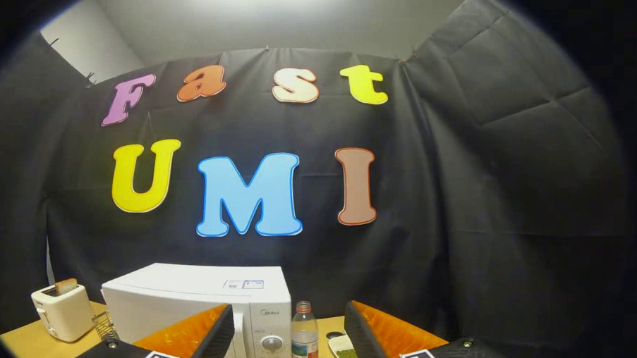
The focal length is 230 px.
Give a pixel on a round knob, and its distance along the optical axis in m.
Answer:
(273, 342), 0.307 m

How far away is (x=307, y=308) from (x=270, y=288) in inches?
3.35

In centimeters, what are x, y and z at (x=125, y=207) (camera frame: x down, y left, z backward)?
(8.5, 69.8, -62.1)

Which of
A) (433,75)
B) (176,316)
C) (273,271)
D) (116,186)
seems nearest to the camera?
(176,316)

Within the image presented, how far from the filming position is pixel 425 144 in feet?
2.65

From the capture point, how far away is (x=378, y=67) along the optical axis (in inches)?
37.55

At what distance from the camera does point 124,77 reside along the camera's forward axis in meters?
0.77

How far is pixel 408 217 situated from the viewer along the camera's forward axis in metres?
0.76

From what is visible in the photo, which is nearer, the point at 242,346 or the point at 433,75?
the point at 242,346

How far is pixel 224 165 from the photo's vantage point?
72.5 centimetres

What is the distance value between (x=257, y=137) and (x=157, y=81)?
2.111 feet

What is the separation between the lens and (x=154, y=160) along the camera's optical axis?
2.277ft

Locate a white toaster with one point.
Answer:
(61, 311)

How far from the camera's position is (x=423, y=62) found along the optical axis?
809mm

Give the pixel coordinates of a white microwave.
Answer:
(202, 304)

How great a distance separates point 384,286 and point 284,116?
0.78m

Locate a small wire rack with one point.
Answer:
[102,323]

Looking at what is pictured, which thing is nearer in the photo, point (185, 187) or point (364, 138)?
point (185, 187)

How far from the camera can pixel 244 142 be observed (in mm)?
760

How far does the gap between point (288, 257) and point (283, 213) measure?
0.538ft

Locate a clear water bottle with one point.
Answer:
(304, 339)

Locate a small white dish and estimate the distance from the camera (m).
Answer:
(342, 345), 0.444 m

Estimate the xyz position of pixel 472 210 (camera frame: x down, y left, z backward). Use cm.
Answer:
(8.5, -47.8, -59.1)
